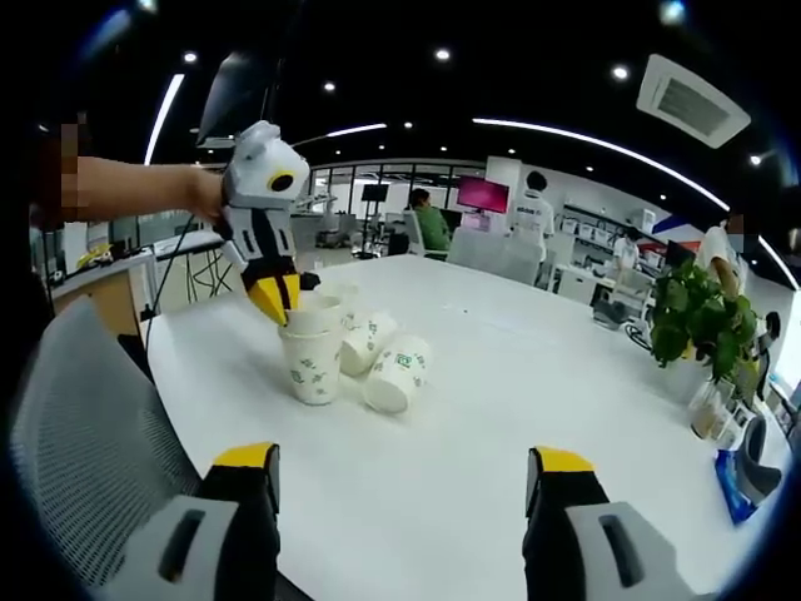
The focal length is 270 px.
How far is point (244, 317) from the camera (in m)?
0.446
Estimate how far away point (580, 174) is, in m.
3.564
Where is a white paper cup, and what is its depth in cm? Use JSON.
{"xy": [396, 378], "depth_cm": 26.5}
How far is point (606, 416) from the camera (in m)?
0.292
